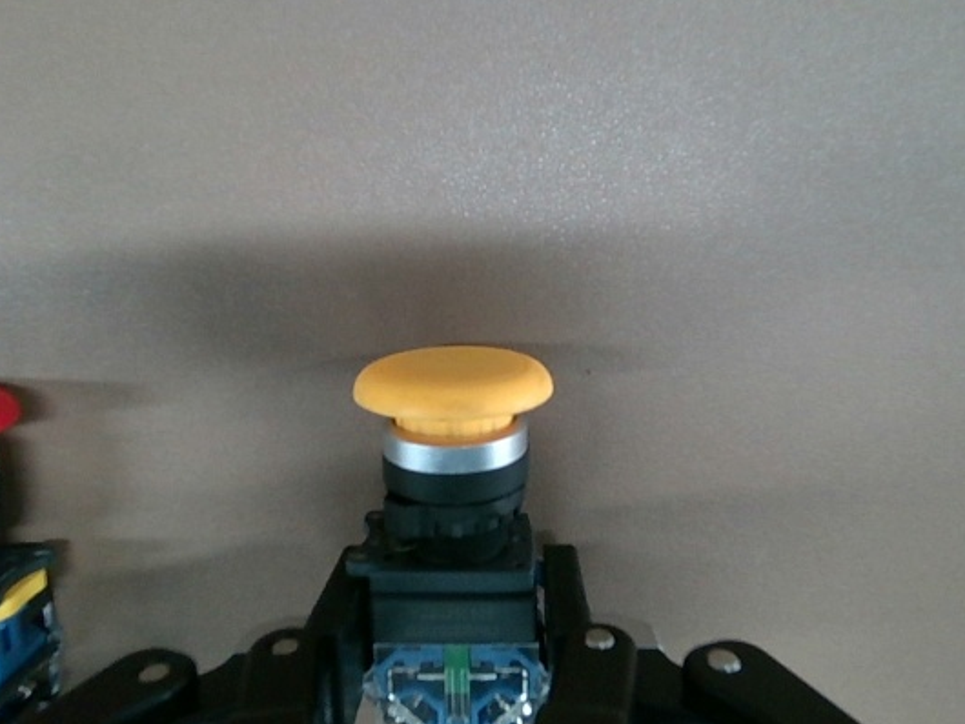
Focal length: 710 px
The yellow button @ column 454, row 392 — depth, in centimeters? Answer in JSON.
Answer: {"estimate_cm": 14}
